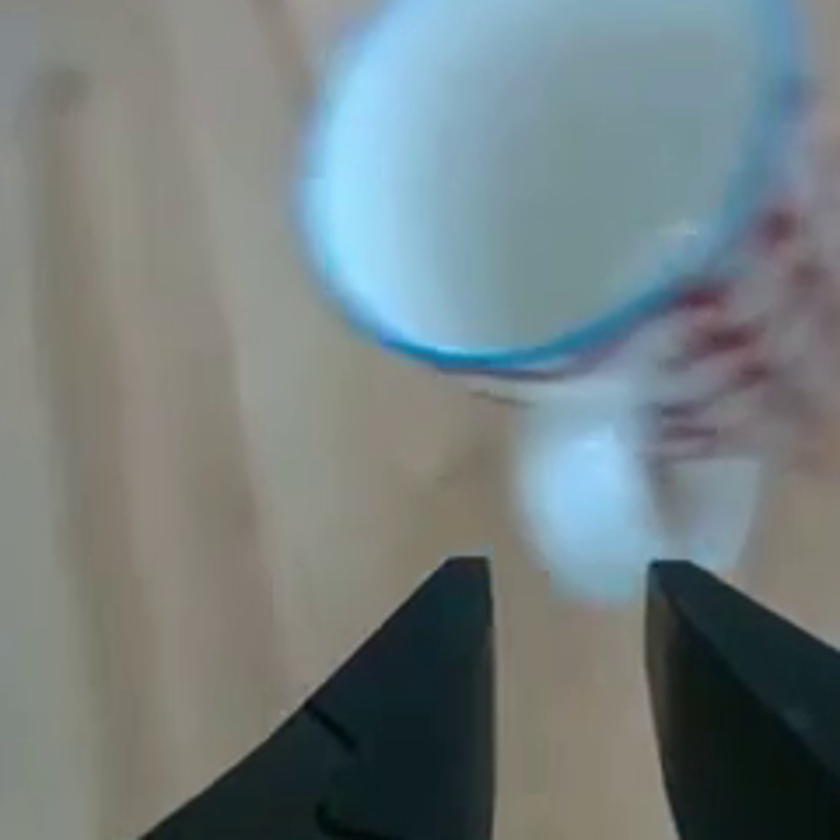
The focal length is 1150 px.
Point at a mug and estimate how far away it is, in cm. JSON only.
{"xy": [582, 225], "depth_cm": 18.3}
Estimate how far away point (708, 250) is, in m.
0.156
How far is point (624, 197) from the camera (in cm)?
18.0
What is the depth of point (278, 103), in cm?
36.8
